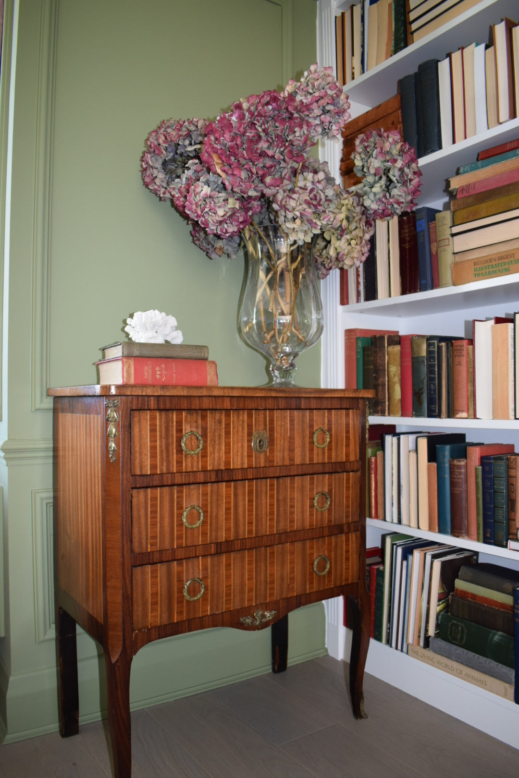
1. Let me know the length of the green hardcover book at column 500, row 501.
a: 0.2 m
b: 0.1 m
a: 0.2 m
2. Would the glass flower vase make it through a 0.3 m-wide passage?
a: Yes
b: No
a: Yes
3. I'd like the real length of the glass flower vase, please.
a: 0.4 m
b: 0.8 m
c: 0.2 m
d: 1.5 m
a: 0.4 m
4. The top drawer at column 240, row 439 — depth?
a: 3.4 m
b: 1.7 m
b: 1.7 m
